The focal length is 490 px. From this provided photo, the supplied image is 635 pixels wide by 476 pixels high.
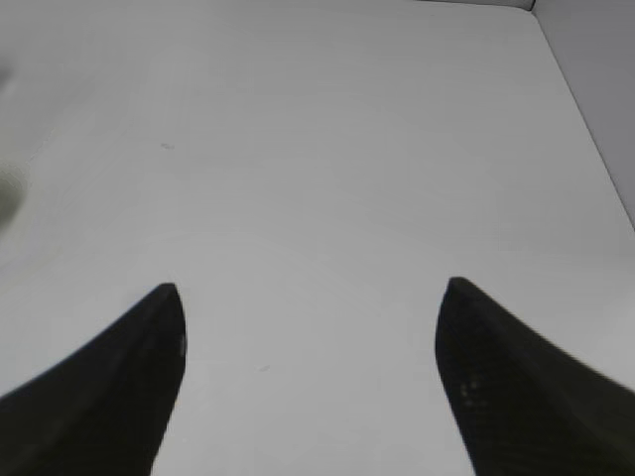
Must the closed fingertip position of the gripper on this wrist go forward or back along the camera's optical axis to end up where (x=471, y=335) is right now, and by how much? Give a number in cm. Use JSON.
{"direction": "back", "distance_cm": 1.9}

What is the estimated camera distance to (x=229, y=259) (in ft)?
1.22

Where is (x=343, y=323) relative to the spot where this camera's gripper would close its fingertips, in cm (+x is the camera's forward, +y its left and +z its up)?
(22.3, -1.8, -4.8)

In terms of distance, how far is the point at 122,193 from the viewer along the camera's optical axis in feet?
1.32

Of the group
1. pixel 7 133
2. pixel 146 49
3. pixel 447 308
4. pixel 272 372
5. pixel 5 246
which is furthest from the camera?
pixel 146 49

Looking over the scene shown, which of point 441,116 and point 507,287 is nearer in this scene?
point 507,287

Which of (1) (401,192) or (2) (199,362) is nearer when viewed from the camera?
(2) (199,362)

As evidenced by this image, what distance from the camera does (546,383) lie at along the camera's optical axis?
7.7 centimetres

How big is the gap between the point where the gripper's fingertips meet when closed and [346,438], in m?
0.21

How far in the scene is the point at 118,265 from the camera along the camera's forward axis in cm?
36.2

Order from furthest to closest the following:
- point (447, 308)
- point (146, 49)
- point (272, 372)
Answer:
1. point (146, 49)
2. point (272, 372)
3. point (447, 308)

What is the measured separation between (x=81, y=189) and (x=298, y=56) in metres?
0.26

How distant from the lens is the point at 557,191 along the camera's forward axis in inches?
16.96

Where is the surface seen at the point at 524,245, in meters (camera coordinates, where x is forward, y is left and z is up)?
(0.394, -0.165, -0.020)

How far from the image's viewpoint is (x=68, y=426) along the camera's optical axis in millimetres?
64

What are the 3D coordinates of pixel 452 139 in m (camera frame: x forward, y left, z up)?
(0.464, -0.127, 0.077)

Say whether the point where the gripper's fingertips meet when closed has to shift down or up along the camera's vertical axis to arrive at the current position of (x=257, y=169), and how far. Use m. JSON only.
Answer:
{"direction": "up", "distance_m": 0.070}

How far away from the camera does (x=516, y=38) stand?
1.879 ft

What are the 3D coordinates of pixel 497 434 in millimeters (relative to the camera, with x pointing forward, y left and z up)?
(92, -33, -40)

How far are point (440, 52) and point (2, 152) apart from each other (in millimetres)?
445

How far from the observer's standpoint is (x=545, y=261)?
0.39m

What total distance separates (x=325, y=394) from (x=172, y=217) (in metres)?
0.18

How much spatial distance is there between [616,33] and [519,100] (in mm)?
99

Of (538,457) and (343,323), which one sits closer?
(538,457)

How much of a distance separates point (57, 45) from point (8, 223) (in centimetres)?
23.4

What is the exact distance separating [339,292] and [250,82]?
0.828 ft

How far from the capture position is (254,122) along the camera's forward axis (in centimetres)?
46.2
